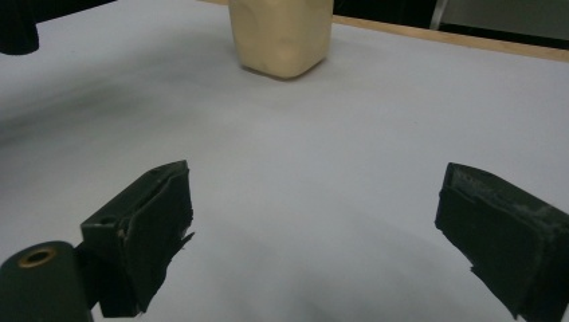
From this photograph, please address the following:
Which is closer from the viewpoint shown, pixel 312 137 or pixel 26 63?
pixel 312 137

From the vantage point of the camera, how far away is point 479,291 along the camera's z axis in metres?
0.14

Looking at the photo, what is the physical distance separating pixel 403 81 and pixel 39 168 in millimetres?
317

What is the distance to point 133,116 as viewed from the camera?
259 mm

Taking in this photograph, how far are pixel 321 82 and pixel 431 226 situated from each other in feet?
0.58

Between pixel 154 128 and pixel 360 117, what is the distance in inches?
6.77

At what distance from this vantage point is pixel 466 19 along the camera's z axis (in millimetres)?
1405

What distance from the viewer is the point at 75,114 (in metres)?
0.27

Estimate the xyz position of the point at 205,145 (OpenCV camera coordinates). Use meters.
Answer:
(-0.060, -0.012, 0.225)

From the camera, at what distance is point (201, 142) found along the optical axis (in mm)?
227

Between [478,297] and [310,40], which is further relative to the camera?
[310,40]

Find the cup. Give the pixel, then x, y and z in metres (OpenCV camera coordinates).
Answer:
(282,34), at (-0.001, -0.112, 0.257)

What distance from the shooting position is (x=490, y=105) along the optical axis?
0.814 ft

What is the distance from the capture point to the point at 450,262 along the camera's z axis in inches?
5.83

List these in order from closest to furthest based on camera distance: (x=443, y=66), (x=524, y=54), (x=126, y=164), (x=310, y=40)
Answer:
(x=126, y=164), (x=310, y=40), (x=443, y=66), (x=524, y=54)

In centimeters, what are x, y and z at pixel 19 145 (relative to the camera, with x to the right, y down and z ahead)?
(-21.4, -1.2, 23.4)

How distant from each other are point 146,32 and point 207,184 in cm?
33.1

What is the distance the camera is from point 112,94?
29.0 centimetres
